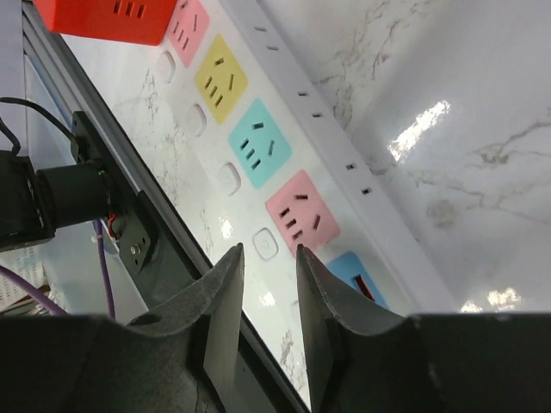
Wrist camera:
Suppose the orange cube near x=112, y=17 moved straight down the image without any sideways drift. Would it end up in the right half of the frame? No
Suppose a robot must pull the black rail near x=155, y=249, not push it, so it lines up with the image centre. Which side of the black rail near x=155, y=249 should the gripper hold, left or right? Right
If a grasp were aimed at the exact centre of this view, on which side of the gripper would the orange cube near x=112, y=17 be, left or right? Left
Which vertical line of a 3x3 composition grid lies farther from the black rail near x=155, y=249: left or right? Right
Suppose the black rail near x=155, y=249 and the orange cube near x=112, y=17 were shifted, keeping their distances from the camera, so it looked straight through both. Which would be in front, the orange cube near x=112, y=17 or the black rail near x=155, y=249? The orange cube
